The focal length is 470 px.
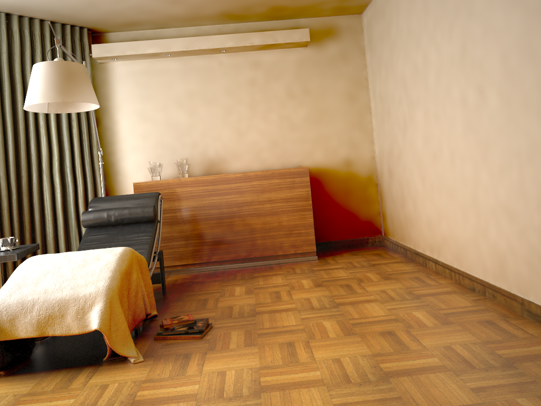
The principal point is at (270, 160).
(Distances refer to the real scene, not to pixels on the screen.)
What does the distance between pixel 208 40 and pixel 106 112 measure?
1301 millimetres

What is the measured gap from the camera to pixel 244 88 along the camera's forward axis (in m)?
4.92

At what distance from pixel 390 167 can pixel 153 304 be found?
258 centimetres

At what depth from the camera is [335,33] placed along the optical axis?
498 cm

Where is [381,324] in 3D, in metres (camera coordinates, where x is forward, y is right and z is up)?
(2.53, 0.60, -0.89)

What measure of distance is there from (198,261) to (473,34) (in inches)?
119

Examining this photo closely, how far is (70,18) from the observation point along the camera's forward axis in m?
4.34

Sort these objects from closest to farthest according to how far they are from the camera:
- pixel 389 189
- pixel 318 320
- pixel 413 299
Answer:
1. pixel 318 320
2. pixel 413 299
3. pixel 389 189

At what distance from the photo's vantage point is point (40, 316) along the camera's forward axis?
2.27 meters

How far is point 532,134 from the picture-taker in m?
2.26

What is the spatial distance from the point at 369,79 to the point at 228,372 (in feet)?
11.8

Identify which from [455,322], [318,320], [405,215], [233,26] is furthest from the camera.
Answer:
[233,26]

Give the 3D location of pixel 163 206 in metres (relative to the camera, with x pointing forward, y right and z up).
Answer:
(4.40, -1.01, -0.43)

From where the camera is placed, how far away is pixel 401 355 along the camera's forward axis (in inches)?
82.9

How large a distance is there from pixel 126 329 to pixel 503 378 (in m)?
1.72

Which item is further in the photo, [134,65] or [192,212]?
[134,65]

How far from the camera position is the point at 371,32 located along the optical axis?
475cm

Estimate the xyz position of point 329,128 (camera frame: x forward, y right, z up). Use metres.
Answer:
(4.95, 0.63, 0.34)

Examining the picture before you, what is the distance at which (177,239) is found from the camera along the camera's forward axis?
4.40 m

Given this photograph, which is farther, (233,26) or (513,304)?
(233,26)

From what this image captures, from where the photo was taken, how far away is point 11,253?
291 centimetres

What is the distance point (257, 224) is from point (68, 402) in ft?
8.63

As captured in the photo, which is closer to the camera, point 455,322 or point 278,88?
point 455,322
